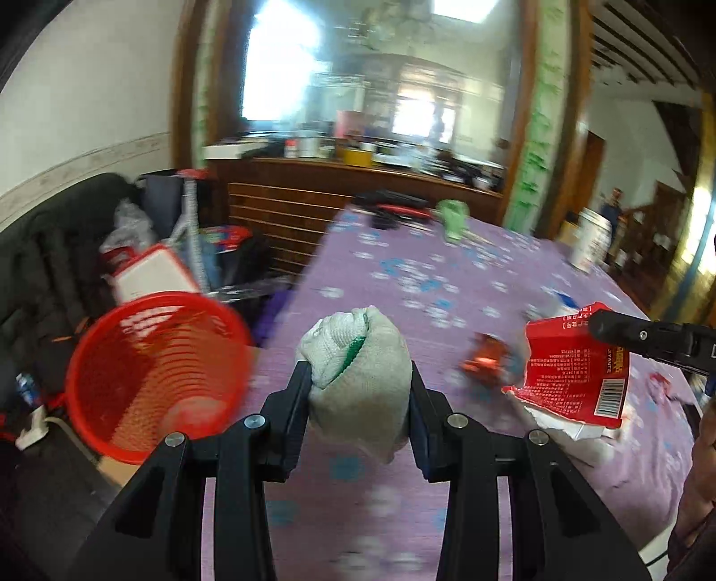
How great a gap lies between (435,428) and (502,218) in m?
1.060

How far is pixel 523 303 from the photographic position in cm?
42.9

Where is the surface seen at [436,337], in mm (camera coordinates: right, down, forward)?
(101, 51, 336)

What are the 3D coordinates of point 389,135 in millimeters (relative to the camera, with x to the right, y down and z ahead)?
(137, -657, 973)

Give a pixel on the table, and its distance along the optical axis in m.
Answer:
(402, 277), 0.448 m

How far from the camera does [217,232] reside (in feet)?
3.236

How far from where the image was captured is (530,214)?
101.0cm

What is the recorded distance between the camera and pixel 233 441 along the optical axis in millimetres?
64

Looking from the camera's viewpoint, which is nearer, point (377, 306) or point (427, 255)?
point (377, 306)

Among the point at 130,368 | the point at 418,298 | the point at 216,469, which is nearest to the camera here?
the point at 216,469

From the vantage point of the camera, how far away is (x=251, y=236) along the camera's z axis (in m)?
1.006

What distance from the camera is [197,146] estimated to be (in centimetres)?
108.3

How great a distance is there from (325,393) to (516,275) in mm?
560

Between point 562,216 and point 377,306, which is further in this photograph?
point 562,216

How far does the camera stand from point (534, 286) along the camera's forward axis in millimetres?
490

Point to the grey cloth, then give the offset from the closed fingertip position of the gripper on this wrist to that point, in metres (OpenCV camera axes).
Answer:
[358, 384], offset (0.001, -0.005, -0.040)

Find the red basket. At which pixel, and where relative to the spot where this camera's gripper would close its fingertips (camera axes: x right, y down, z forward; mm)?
(151,375), offset (-275, 70, 154)

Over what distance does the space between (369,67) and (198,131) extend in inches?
34.72

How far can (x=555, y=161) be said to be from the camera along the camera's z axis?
2.702 feet

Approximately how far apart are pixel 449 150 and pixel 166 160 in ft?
4.914
